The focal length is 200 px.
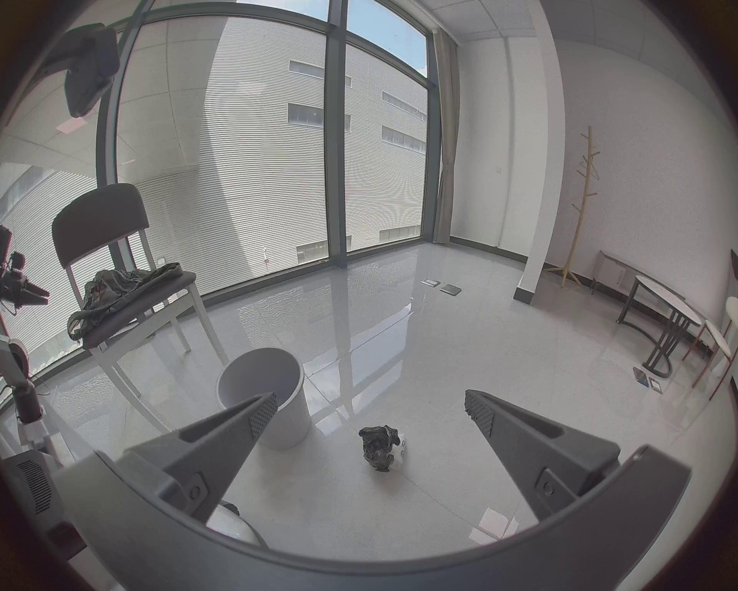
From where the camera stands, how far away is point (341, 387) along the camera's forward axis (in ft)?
2.23

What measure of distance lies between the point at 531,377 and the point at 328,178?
1.79 metres

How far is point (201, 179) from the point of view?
2.826 feet

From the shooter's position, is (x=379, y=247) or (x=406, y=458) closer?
(x=406, y=458)

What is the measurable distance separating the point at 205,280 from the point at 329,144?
1320 mm

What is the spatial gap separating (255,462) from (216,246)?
122.4 centimetres

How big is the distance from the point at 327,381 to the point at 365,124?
2001 mm

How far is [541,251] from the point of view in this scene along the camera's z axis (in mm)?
1037

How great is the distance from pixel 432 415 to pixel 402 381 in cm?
17.0

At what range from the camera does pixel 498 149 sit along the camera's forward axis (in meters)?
1.75

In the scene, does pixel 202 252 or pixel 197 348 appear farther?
pixel 202 252

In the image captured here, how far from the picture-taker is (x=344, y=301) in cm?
120.3

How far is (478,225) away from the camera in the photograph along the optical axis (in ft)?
7.58

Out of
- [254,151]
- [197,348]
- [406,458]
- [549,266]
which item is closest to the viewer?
[406,458]

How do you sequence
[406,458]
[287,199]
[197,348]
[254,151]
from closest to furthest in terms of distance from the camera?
[406,458] → [197,348] → [254,151] → [287,199]

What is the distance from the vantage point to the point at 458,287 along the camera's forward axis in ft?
4.60

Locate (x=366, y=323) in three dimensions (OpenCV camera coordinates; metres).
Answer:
(-0.012, 0.142, 1.020)

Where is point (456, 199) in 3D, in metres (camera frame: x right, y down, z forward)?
(1.175, -1.282, 2.378)

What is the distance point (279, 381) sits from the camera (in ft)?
1.85

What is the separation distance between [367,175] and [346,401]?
5.960 ft

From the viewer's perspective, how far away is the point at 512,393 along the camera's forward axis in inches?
24.29

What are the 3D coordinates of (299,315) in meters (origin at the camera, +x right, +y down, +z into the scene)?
(-0.382, 0.110, 1.059)

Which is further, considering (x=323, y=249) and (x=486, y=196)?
(x=486, y=196)
